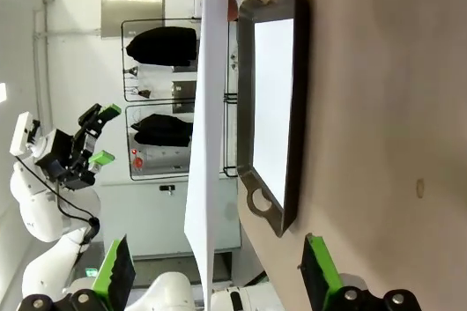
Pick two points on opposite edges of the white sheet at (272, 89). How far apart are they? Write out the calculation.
Actual size ≈ 30.8 cm
Opposite edges: (271, 191), (274, 21)
Size in pixels = √((274 - 271)² + (191 - 21)²) = 170 px
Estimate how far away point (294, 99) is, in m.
0.41
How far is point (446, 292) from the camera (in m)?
0.18
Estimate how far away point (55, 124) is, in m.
3.88
